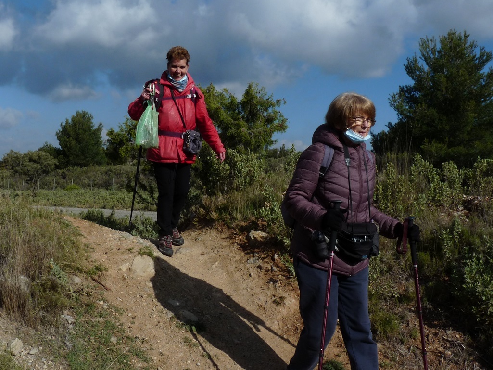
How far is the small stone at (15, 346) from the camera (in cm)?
310.9
